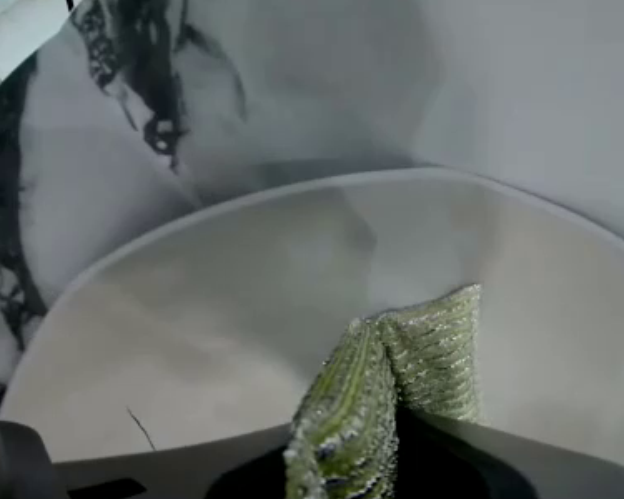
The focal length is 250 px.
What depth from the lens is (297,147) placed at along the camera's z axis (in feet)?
0.295

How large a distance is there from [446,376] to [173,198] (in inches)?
6.57

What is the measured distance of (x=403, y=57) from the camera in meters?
0.051

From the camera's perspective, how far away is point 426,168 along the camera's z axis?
0.075 metres

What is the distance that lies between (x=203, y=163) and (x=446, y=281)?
121 millimetres

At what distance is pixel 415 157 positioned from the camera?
7.4 centimetres

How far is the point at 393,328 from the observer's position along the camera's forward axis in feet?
0.313

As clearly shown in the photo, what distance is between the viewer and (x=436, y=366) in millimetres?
90

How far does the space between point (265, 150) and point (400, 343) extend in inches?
3.67

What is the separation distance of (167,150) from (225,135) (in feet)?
0.140

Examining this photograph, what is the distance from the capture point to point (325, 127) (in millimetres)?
78

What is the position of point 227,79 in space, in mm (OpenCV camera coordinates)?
(-28, -53, 74)

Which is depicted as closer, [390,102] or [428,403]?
[390,102]

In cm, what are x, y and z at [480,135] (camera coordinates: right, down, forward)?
(4.4, -3.3, 5.8)

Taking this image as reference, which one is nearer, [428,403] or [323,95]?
[323,95]

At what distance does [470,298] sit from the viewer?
9.1 centimetres
